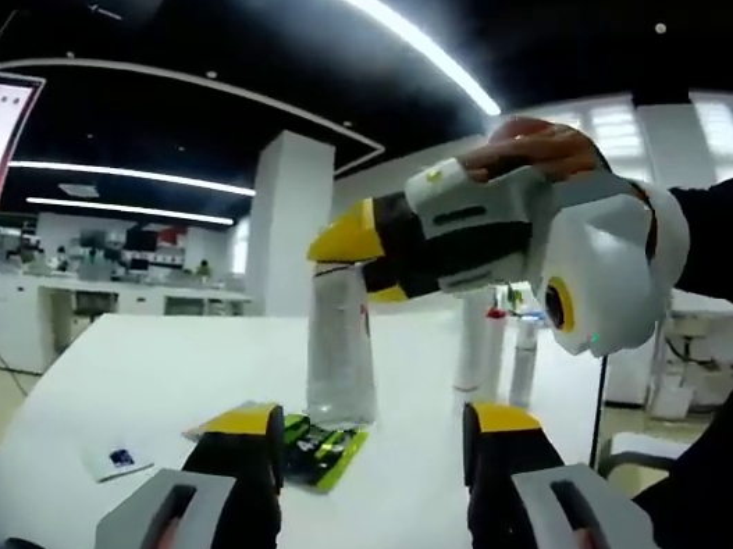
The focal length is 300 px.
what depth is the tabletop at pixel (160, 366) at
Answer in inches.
15.2
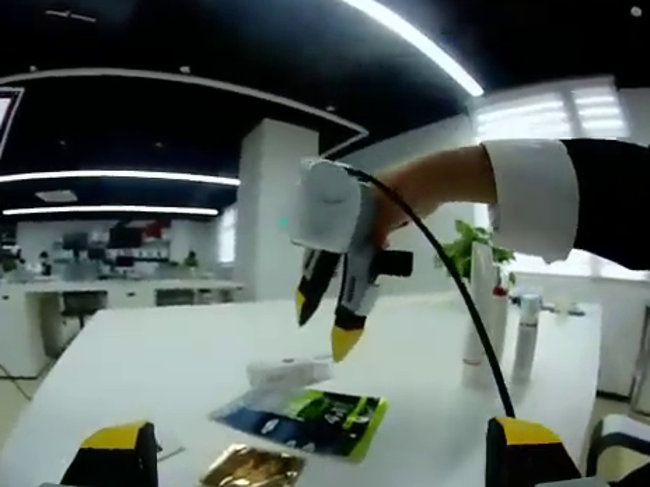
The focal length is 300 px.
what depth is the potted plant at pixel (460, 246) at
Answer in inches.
45.6
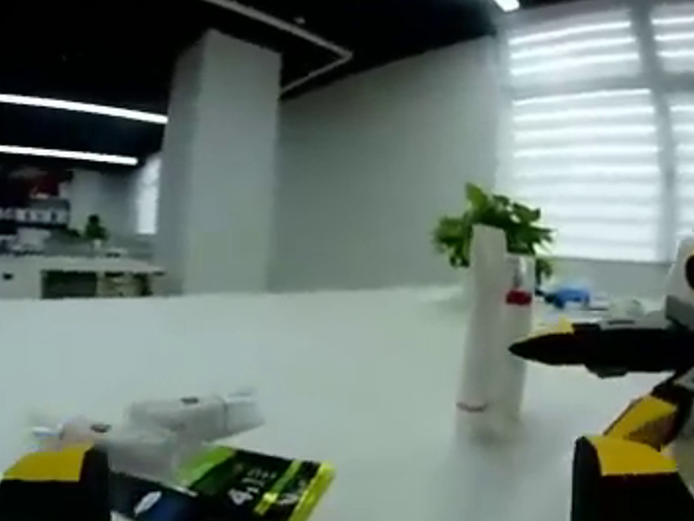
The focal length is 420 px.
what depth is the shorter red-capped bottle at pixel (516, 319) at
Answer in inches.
14.3
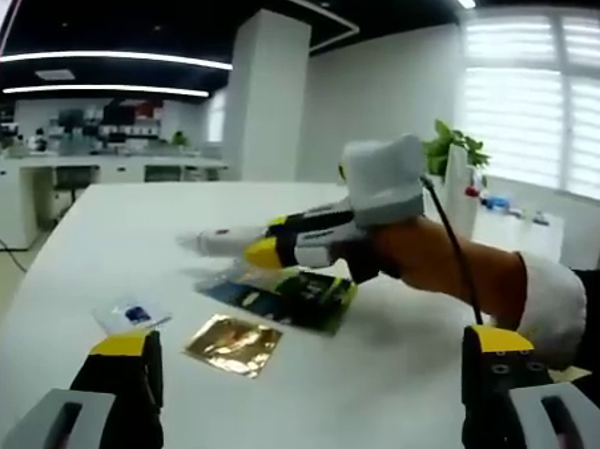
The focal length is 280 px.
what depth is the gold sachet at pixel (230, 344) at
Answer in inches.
8.2
